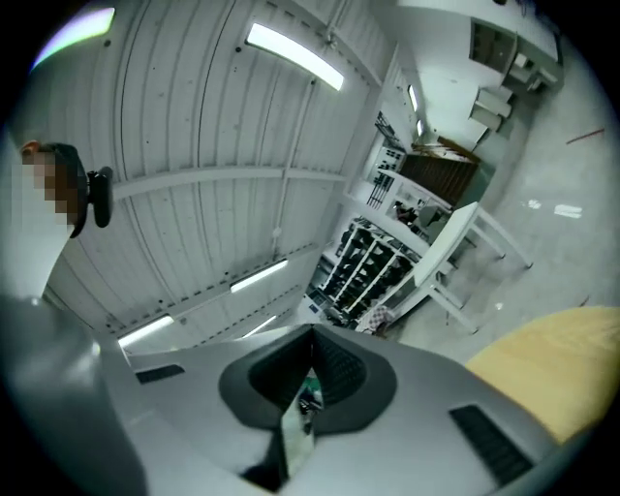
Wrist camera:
For this image, determine the depth of point (294, 175). (Unit: meters)
=> 1.96 m
Q: distance between point (332, 315) and point (437, 332)? (Unit: meters)
=> 4.96 m
What's nearer the camera in this picture, point (437, 332) or point (242, 243)?
=> point (437, 332)
What is the distance between the camera and point (388, 284)? (Unit: meters)
=> 2.49 m
From this vantage point, how far off is point (332, 315)? (Unit: meters)
=> 5.93 m
